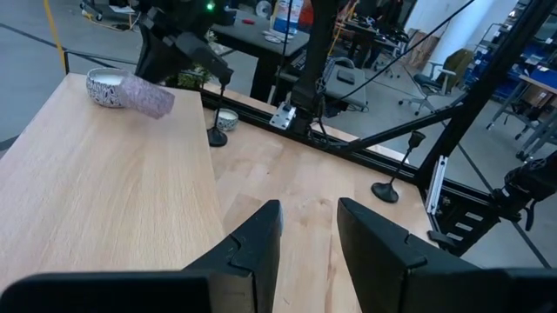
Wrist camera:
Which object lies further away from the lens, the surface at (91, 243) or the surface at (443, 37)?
The surface at (443, 37) is farther.
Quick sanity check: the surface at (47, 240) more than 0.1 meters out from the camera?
yes
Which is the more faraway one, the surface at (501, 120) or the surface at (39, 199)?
The surface at (501, 120) is more distant.
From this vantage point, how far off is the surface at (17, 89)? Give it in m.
Roughly 2.02 meters from the viewpoint.
